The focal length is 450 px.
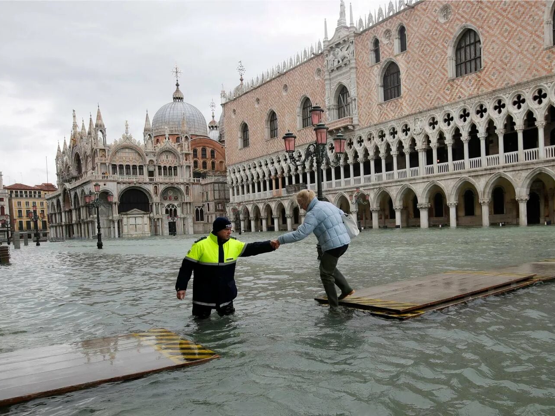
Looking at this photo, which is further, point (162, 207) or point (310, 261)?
point (162, 207)

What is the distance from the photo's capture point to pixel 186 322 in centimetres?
549

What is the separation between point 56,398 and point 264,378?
4.86 feet

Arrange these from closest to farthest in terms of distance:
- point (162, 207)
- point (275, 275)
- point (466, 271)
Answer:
point (466, 271) < point (275, 275) < point (162, 207)

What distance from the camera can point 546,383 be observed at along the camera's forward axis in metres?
3.08

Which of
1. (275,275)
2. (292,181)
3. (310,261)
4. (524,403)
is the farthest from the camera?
(292,181)

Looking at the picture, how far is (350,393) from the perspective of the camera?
309 cm

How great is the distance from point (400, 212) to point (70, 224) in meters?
49.8

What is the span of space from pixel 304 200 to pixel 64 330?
3262 mm

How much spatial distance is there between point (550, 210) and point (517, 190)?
3975 millimetres

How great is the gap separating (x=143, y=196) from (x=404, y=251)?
45819 millimetres

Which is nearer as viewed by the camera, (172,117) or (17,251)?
(17,251)

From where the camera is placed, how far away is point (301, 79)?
39.0 metres

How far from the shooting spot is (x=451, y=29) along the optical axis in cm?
2667

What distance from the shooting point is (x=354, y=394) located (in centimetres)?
306

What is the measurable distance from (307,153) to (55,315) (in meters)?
9.62

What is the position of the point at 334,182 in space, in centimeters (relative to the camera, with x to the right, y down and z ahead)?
(457, -207, 3641)

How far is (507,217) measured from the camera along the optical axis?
2826 centimetres

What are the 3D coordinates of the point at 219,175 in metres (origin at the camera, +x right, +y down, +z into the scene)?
(-7.73, -4.35, 60.33)

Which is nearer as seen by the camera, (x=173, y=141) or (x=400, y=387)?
(x=400, y=387)

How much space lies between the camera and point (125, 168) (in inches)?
2139

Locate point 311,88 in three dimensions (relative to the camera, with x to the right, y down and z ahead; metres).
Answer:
(2.84, -10.00, 37.89)

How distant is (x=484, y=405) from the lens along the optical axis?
282cm
